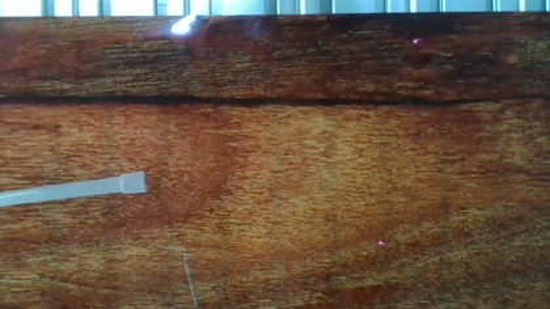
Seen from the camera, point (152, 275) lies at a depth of 0.406 metres.
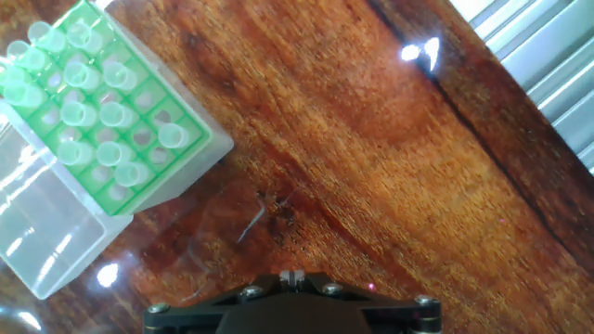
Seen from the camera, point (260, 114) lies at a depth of 0.398 metres.
